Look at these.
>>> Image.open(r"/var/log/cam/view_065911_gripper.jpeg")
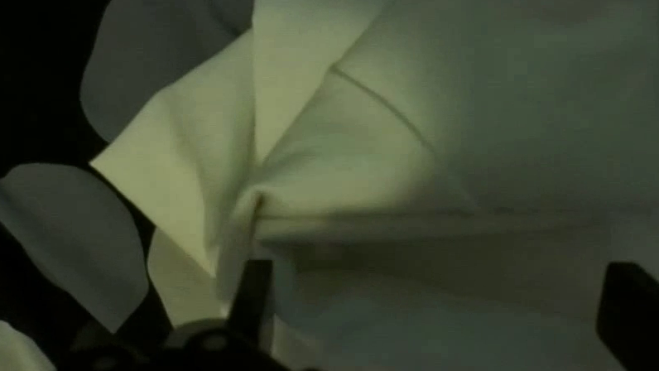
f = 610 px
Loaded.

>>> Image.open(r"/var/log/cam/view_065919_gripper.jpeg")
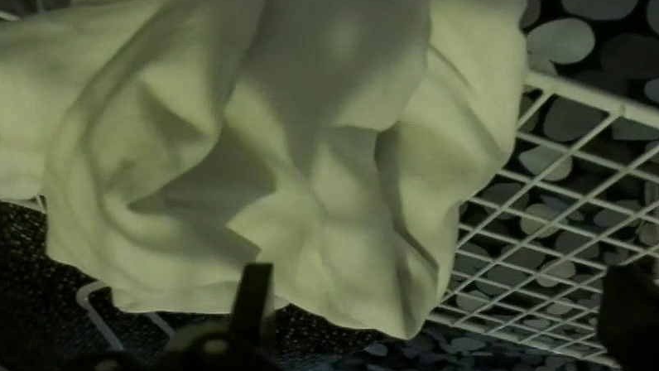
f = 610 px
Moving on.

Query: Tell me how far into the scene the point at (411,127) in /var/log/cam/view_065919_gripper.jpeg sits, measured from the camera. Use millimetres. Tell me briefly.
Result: About 244 mm from the camera.
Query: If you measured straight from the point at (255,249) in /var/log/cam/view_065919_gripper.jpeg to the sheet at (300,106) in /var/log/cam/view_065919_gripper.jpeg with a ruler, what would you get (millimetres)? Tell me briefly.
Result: Roughly 54 mm.
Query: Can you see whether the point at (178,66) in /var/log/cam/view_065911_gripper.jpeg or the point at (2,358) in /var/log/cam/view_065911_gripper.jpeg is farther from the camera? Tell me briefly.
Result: Looks like the point at (2,358) in /var/log/cam/view_065911_gripper.jpeg.
